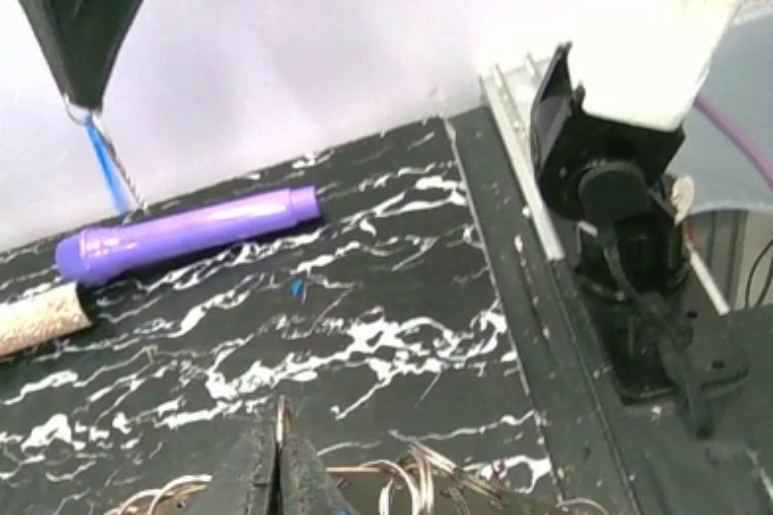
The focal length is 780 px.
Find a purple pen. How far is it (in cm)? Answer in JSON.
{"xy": [97, 255], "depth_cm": 66.4}
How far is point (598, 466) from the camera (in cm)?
43.3
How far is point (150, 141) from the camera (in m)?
0.732
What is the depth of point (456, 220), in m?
0.597
